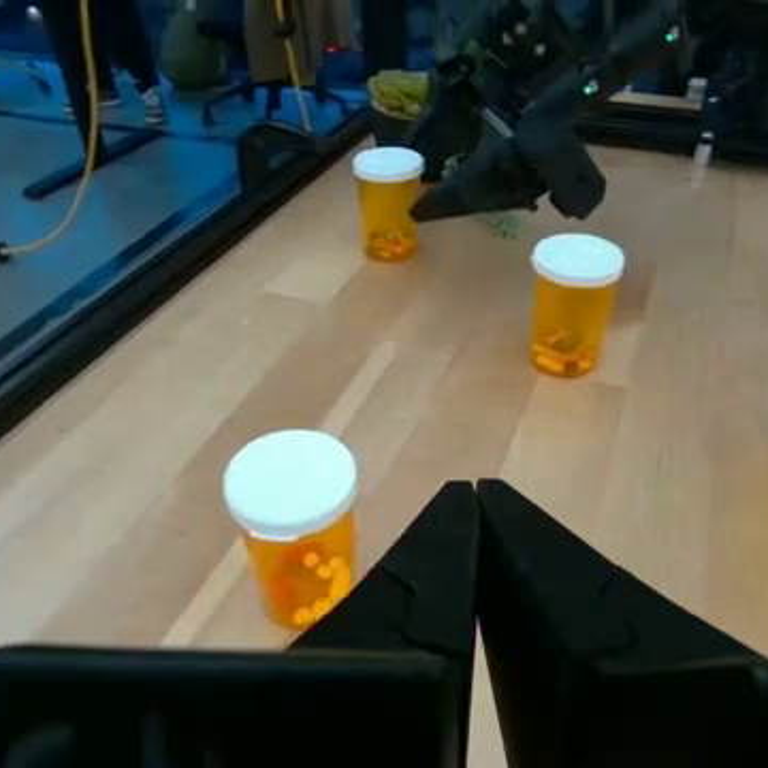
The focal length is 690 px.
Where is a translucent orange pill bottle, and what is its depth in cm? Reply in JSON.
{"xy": [291, 472], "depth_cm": 24.6}
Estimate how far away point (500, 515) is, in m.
0.090
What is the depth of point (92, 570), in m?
0.289
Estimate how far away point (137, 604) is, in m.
0.276
